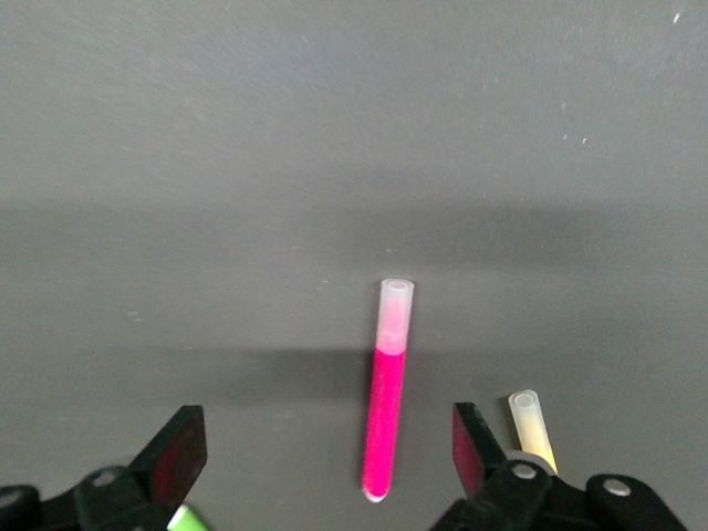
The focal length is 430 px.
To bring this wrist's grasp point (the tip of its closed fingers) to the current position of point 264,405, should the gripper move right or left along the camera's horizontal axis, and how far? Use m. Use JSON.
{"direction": "left", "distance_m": 0.042}

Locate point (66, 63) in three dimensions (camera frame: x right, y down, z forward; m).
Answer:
(-0.128, -0.091, 0.187)

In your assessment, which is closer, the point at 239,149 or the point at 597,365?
the point at 239,149

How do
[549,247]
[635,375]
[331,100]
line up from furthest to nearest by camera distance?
[635,375], [549,247], [331,100]

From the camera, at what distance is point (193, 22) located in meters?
0.183

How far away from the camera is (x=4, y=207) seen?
0.677 ft

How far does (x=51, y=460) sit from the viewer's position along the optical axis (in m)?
0.251

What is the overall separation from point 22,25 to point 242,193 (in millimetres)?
114

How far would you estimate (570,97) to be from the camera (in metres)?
0.192

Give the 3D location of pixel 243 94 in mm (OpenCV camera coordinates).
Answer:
(-51, -79, 191)

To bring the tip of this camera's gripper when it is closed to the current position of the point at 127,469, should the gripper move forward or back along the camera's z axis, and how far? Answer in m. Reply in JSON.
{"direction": "back", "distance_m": 0.053}

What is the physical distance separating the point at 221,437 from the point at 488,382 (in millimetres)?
155

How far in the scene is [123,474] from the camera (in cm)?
11.0

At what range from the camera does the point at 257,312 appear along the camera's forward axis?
223mm

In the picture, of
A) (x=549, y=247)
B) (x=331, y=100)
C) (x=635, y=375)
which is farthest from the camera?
(x=635, y=375)

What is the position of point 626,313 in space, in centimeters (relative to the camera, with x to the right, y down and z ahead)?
(14.1, 2.3, 22.2)

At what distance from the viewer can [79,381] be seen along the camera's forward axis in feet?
0.772

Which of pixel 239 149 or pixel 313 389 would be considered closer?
pixel 239 149

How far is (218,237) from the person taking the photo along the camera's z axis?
0.211 meters

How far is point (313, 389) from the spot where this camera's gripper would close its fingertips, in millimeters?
74

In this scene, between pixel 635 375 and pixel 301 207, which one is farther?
pixel 635 375

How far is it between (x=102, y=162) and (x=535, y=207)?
207 millimetres

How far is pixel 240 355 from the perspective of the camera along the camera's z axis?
0.756 ft

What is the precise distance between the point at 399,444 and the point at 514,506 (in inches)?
6.40

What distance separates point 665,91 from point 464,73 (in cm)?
9.1

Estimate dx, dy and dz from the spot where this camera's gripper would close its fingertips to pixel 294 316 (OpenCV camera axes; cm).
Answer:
(-2.2, -3.8, 5.9)

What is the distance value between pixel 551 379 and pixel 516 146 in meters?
0.127
